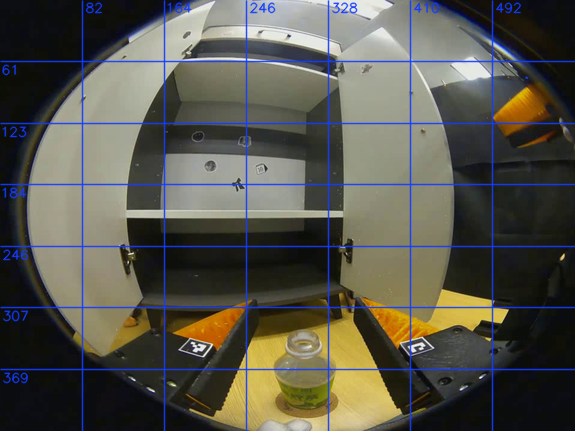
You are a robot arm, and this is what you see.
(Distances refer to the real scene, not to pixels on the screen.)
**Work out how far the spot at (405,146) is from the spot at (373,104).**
Roughly 0.145 m

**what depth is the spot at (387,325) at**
Roughly 0.090 m

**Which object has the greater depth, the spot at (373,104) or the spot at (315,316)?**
The spot at (315,316)

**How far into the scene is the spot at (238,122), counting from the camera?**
Roughly 0.558 m

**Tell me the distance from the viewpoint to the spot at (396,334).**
Roughly 0.077 m

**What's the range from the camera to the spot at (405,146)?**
Roughly 0.248 m

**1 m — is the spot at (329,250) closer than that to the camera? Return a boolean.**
True

